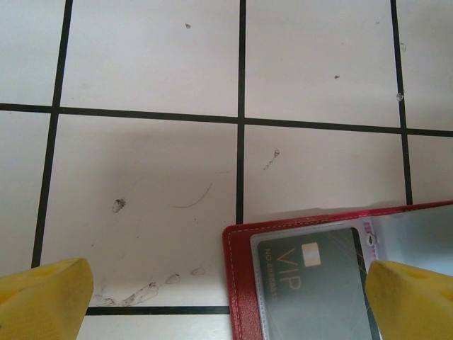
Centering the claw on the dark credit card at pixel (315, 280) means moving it 4.3 cm right and 3.8 cm down.
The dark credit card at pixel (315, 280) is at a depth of 13.9 cm.
